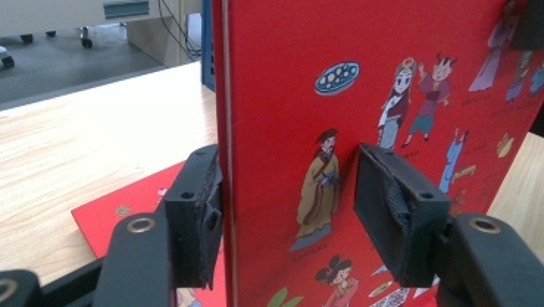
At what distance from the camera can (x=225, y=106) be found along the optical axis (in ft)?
0.235

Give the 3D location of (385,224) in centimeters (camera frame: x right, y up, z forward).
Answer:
(2.9, -1.8, 8.2)

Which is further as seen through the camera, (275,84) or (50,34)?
(50,34)

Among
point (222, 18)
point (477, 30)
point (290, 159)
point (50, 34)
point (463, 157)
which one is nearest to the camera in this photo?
point (222, 18)

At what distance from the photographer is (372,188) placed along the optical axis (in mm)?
90

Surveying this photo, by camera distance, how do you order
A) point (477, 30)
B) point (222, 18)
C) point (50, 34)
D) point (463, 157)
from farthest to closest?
1. point (50, 34)
2. point (463, 157)
3. point (477, 30)
4. point (222, 18)

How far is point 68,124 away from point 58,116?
23 mm

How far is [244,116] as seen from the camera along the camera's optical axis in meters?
0.072

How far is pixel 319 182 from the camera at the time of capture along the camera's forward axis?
0.320ft

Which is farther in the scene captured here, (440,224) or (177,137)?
(177,137)

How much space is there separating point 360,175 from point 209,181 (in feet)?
0.153

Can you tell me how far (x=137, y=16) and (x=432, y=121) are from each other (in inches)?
65.04

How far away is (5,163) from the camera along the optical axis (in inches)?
11.91

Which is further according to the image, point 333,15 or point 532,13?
point 532,13

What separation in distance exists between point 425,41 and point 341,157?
4.3 centimetres

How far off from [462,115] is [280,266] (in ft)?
0.353

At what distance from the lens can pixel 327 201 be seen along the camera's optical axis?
0.340 ft

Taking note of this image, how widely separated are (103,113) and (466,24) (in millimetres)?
399

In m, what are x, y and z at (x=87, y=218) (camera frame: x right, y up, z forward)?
(-0.145, -0.051, 0.244)

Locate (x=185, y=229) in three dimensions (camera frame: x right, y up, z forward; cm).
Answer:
(-1.9, -1.6, 6.8)

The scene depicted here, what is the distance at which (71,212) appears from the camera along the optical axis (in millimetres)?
246

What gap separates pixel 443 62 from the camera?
10.8cm

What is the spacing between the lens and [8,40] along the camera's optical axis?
1.791 m
